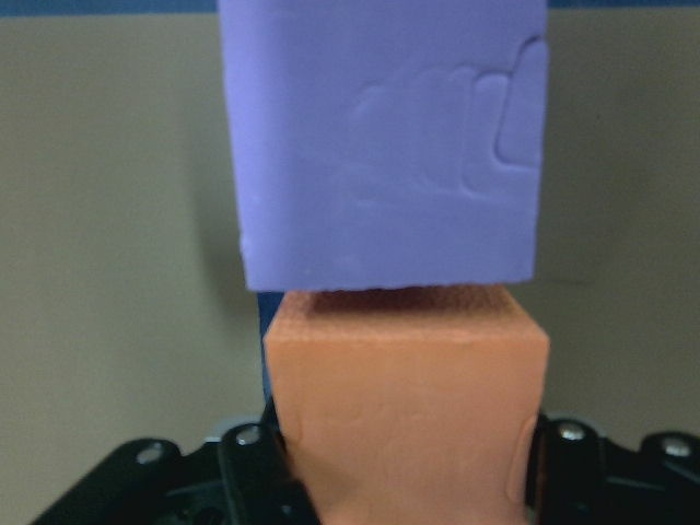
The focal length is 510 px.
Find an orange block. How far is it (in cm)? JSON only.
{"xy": [405, 405], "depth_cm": 10.9}
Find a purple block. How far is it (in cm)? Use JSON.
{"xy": [388, 153], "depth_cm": 9.6}
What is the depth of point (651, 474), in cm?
9.3
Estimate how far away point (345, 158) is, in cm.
9.7
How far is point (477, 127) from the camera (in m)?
0.10
